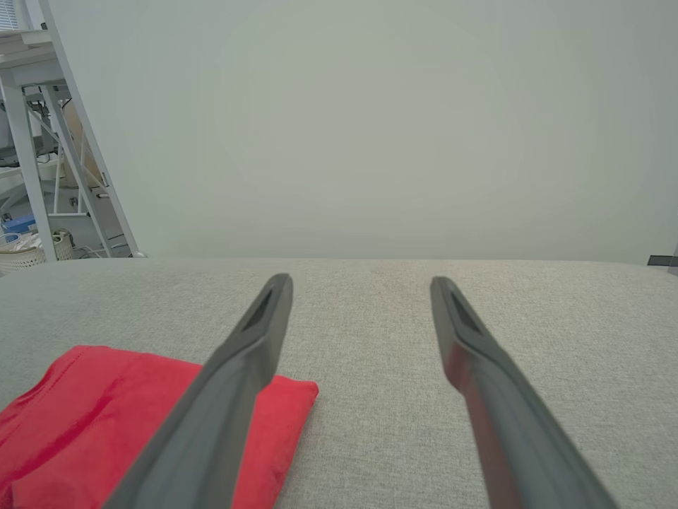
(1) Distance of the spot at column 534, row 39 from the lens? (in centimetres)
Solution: 49.4
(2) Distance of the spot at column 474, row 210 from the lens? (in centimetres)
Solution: 63.2
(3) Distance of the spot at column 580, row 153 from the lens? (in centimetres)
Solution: 54.3
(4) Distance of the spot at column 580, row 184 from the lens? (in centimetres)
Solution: 56.3
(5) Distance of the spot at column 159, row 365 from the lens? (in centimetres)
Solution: 27.6
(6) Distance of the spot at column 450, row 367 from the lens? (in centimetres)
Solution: 8.5
